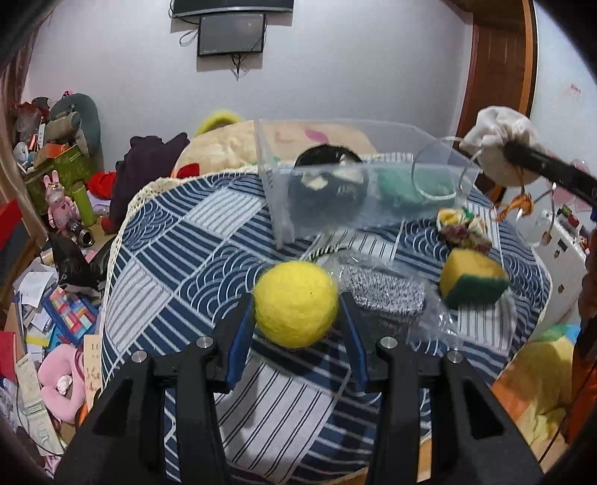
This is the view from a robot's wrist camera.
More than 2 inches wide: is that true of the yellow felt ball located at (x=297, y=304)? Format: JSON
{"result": false}
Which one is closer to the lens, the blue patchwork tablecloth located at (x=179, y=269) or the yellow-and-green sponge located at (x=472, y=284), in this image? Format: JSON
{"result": "yellow-and-green sponge"}
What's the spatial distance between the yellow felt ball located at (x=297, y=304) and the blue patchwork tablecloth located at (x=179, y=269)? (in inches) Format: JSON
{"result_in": 5.4}
